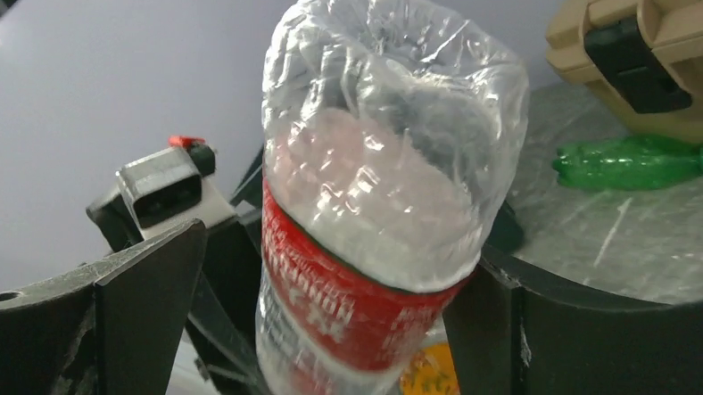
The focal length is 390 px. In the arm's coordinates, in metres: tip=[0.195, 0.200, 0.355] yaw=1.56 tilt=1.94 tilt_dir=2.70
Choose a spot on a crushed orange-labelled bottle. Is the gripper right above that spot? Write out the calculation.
Crushed orange-labelled bottle: pixel (425, 377)
Where the gripper would land: below the picture
Error right in the picture ≈ -0.132 m
Error up in the picture ≈ 0.216 m
Picture right, in the arm's axes = (cos(yaw), sin(yaw)) = (cos(1.56), sin(1.56)) = (0.011, 1.000)
Picture up, in the arm's axes = (-sin(yaw), cos(yaw)) = (-1.000, 0.011)
Move = error right × picture right + error up × picture up = -0.132 × (0.011, 1.000) + 0.216 × (-1.000, 0.011) = (-0.217, -0.130) m
New position = tip + move = (0.195, 0.200) + (-0.217, -0.130) = (-0.022, 0.070) m
Distance to move = √((-0.217)² + (-0.130)²) = 0.253 m
Lined up (within 0.02 m)? 0.253 ≥ 0.02, so no
